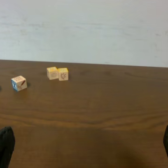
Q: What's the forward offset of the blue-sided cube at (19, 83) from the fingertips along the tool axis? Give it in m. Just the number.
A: 0.301
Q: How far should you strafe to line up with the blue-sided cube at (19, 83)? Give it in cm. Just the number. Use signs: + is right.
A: -18.4
